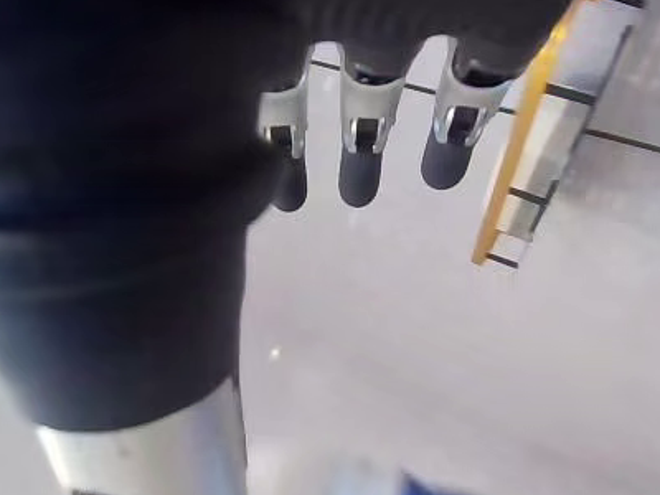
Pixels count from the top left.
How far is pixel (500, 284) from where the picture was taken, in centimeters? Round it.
approximately 73 cm
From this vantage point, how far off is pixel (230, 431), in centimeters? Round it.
approximately 7 cm
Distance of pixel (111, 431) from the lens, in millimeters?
approximately 56 mm
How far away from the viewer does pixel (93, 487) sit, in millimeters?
approximately 58 mm
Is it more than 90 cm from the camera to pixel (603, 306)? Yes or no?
no
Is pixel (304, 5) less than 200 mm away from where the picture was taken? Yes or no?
yes
